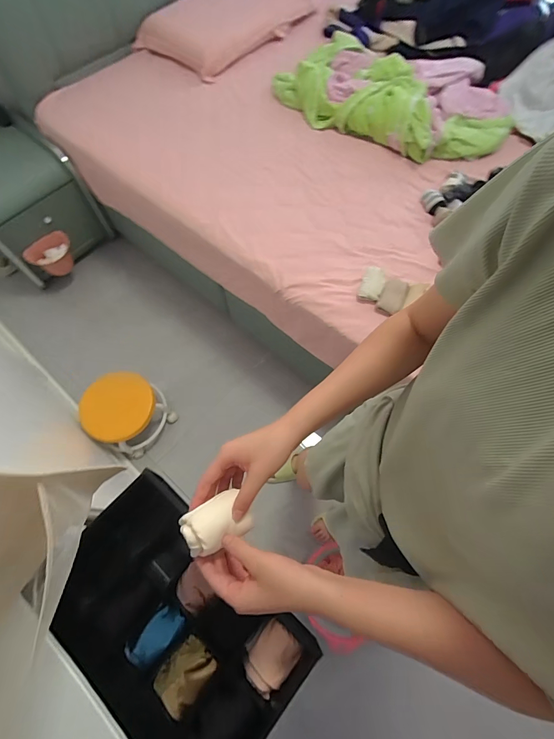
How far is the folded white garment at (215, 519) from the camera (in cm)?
38.1
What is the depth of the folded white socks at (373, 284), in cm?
98.1
